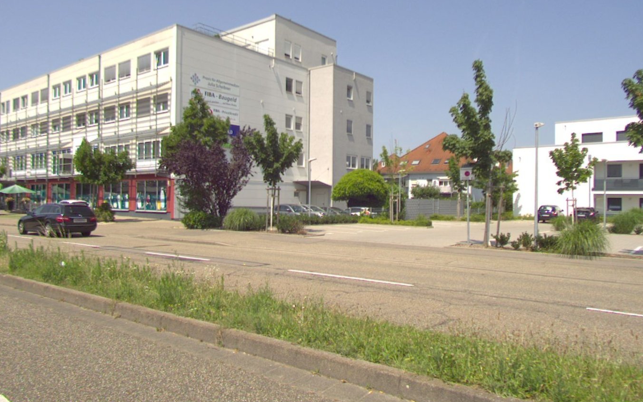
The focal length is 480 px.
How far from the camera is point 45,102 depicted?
49.2m

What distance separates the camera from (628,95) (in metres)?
13.6

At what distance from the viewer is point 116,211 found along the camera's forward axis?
40.0m

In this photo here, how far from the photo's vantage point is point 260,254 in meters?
14.7

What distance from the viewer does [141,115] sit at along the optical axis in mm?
37733

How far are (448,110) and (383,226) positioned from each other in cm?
1399

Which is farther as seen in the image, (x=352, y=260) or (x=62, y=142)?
(x=62, y=142)

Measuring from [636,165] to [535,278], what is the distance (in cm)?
3977

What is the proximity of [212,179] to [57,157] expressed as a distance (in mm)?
28108

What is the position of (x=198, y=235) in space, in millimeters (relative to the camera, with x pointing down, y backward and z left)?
(1495, -21485, 5593)

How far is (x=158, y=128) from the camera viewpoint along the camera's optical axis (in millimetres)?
36039

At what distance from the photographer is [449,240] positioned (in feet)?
62.1

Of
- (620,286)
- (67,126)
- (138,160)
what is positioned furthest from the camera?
(67,126)

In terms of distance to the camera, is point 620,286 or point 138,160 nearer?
point 620,286

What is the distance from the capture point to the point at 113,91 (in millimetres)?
40443

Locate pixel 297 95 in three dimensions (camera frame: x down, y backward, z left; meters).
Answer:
(-10.49, -48.02, 2.44)

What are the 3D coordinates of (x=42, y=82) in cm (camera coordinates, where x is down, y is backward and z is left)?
(-1220, -4965, 2969)

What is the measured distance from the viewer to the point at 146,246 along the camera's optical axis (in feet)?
56.0

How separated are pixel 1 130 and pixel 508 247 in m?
62.0

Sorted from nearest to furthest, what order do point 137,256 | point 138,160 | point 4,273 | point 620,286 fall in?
point 4,273 → point 620,286 → point 137,256 → point 138,160

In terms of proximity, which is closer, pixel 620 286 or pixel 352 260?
pixel 620 286

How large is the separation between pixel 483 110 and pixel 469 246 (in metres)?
4.33

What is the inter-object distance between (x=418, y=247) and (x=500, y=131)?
4541mm
